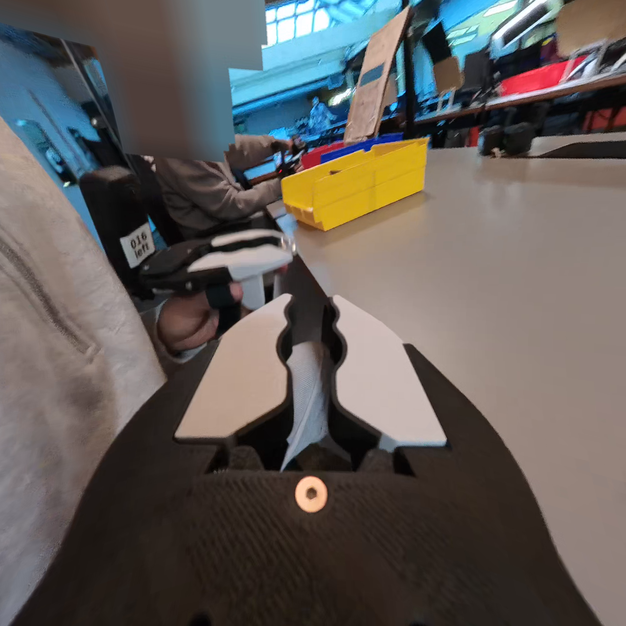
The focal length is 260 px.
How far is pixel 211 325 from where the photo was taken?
0.932 ft

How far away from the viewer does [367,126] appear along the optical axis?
119.1 cm

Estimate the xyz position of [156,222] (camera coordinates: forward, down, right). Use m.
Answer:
(0.991, -0.342, -0.588)

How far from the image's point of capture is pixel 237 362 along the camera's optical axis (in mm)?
86

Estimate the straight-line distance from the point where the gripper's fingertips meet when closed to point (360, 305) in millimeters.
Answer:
182

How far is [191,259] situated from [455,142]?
3831 mm

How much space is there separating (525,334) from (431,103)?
16.715 ft

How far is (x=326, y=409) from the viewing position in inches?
8.91

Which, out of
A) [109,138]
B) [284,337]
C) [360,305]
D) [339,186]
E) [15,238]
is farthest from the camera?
[109,138]

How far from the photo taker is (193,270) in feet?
0.75

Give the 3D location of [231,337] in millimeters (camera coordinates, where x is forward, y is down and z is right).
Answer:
(97, 9, -30)

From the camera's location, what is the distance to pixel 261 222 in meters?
1.08

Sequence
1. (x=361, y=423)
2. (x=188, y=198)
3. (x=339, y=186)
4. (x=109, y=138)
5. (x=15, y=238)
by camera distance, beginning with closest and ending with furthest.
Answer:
(x=361, y=423)
(x=15, y=238)
(x=339, y=186)
(x=109, y=138)
(x=188, y=198)

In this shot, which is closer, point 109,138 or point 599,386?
point 599,386

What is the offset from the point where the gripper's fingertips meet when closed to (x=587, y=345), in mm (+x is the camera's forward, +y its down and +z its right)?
(52, 32, 206)

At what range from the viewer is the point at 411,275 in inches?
13.37

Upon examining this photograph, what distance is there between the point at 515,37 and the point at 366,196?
2141mm

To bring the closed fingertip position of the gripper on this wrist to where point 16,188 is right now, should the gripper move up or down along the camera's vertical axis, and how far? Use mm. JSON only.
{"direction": "up", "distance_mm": 77}

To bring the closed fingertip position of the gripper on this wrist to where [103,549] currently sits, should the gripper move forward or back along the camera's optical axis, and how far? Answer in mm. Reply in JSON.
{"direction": "back", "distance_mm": 100}

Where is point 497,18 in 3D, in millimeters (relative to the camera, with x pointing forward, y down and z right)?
(4752, -5324, 3342)

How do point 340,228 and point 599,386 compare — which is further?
point 340,228

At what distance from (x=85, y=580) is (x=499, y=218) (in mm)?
518

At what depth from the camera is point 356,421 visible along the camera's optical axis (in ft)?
0.23

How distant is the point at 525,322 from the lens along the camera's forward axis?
231 millimetres

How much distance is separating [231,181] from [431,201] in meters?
0.81

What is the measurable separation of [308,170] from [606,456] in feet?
2.36

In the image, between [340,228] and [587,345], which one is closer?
[587,345]
